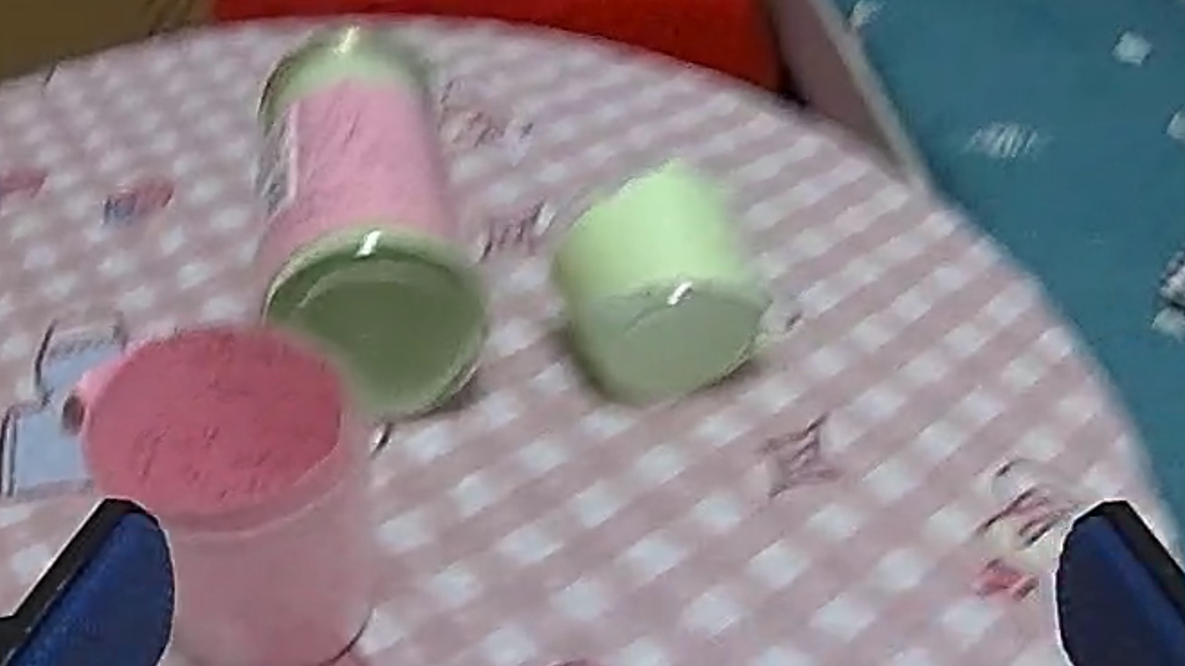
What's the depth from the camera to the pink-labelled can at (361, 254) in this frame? The pink-labelled can at (361, 254) sits about 0.301 metres away.
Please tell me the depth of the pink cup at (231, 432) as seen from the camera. Depth: 0.241 metres.
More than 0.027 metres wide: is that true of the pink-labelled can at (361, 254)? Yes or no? yes
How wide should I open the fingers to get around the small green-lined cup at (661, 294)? roughly 0.058 metres
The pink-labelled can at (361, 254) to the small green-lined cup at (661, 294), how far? ~0.087 metres
